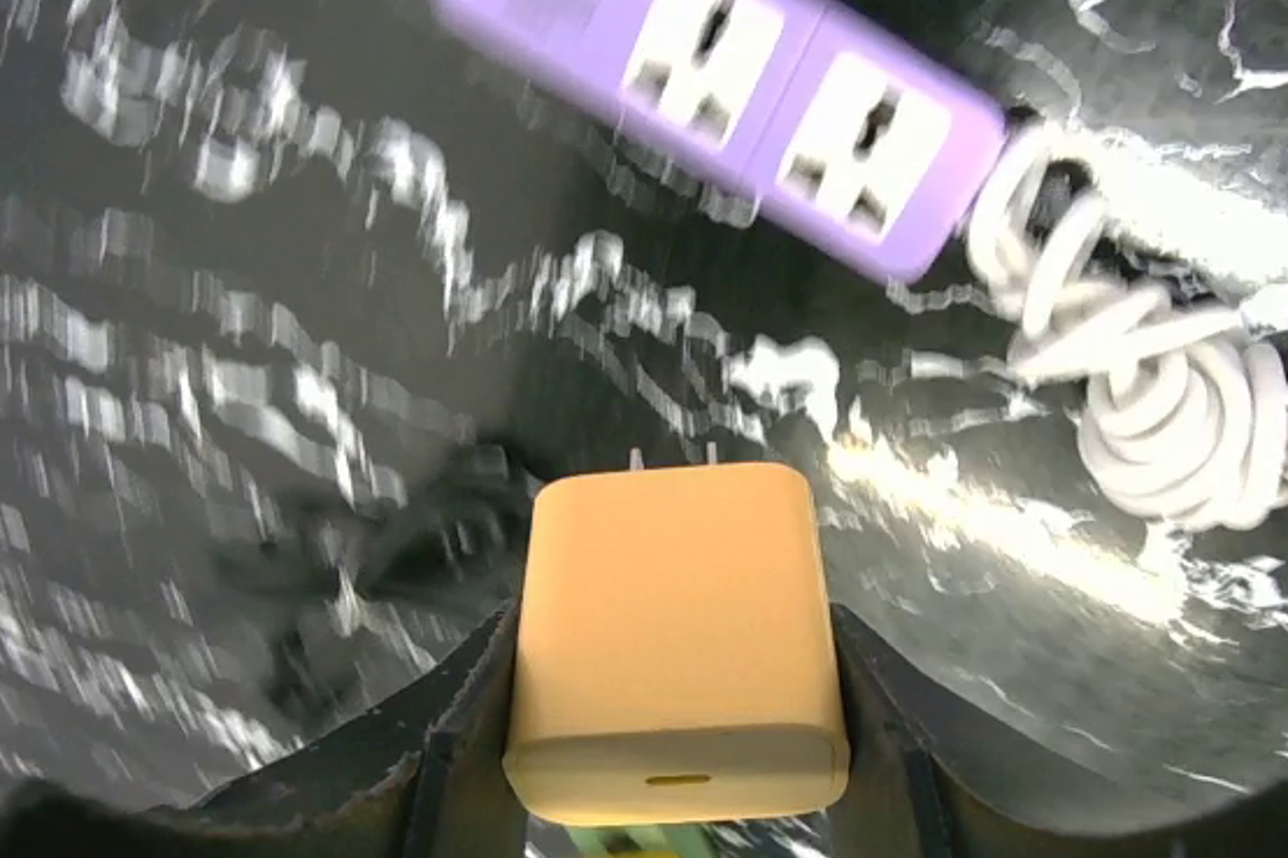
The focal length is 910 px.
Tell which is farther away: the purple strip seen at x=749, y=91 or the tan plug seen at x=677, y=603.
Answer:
The purple strip
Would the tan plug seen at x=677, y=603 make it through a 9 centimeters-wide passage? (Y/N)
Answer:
Y
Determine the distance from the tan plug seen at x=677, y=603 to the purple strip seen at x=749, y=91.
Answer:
Around 0.173 meters
